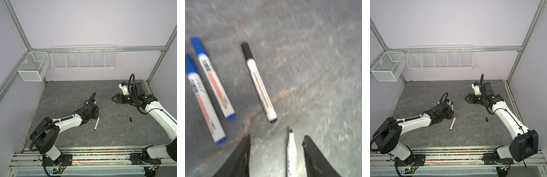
Q1. Is the arm lined up on the uncapped pen @ [291, 152], give or take 0.05m?
A1. no

Q2. The uncapped pen @ [291, 152] — how far ahead of the fingertips along the approach axis?
A2. approx. 0.032m

